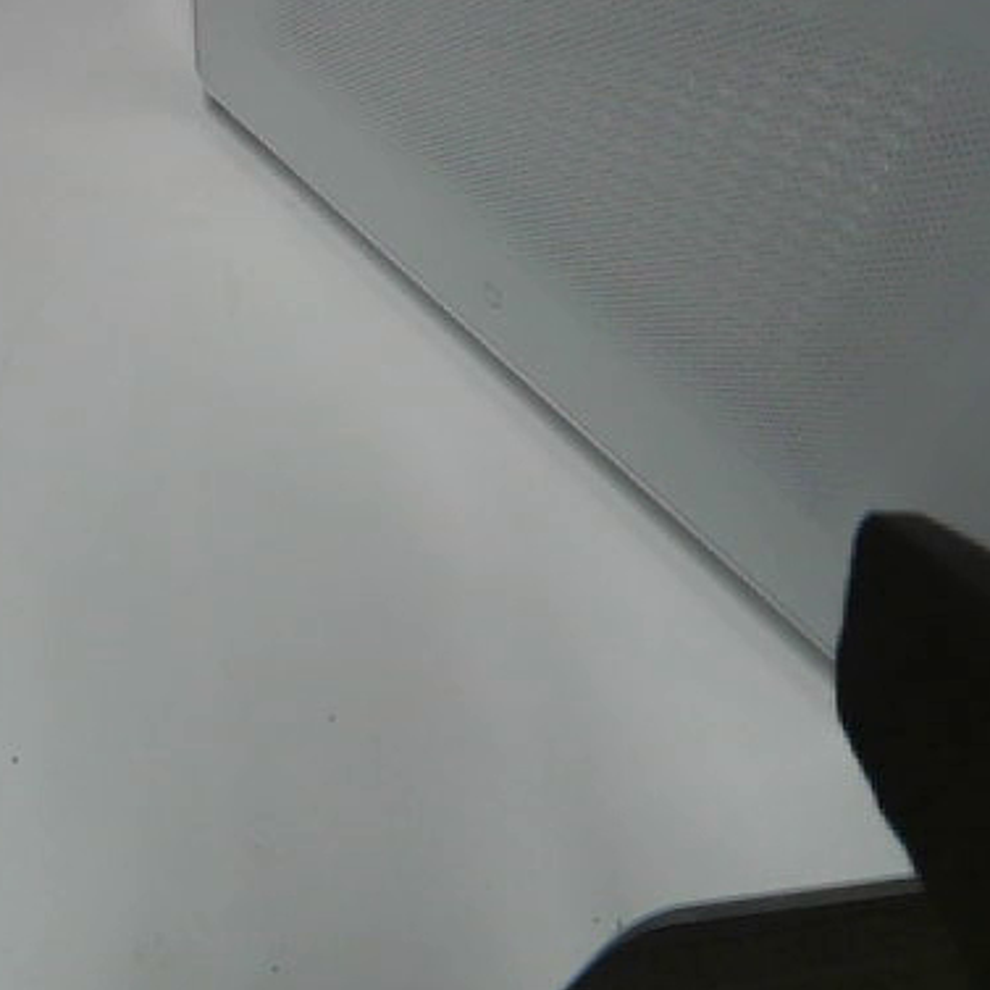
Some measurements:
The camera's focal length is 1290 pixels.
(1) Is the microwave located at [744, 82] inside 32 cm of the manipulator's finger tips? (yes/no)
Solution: yes
